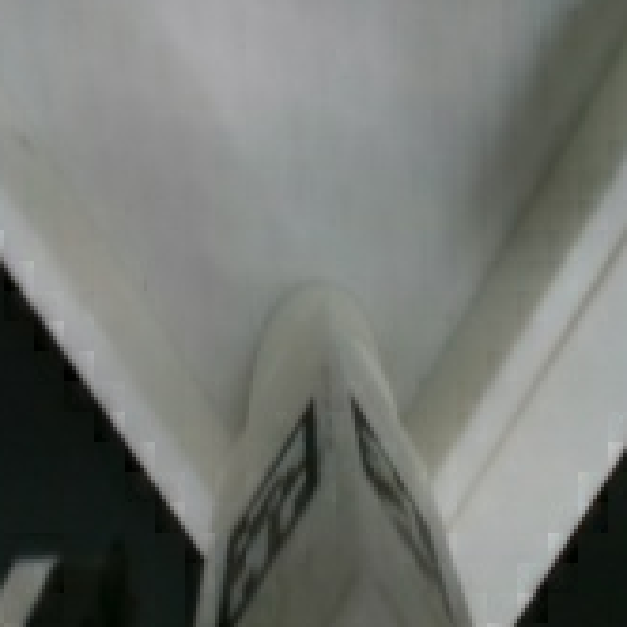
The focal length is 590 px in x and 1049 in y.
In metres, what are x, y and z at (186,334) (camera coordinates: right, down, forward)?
(-0.031, 0.003, 0.147)

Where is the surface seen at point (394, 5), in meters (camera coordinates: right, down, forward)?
(0.019, -0.041, 0.139)

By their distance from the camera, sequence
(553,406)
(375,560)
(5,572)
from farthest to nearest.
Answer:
(5,572)
(553,406)
(375,560)

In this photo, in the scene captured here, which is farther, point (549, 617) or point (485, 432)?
point (549, 617)

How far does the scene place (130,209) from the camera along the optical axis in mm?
142

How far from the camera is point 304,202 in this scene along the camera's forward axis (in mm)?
144

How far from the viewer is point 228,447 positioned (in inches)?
5.77

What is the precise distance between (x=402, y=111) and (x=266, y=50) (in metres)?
0.033

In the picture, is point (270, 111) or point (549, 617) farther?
point (549, 617)

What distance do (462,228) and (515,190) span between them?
0.047ft

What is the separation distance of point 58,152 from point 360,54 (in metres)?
0.071

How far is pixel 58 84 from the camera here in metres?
0.137

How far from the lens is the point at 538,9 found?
0.461ft

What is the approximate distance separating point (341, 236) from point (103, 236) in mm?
56

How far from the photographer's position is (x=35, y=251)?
4.56 inches

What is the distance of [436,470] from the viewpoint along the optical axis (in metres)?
0.129

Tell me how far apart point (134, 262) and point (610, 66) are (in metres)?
0.118

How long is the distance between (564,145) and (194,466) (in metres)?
0.098

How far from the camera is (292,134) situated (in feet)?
0.466

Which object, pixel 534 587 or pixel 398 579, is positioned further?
pixel 534 587

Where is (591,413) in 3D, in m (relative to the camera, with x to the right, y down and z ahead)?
(0.060, 0.012, 0.127)

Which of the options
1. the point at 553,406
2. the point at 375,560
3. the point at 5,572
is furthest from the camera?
the point at 5,572

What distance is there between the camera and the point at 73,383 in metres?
0.149
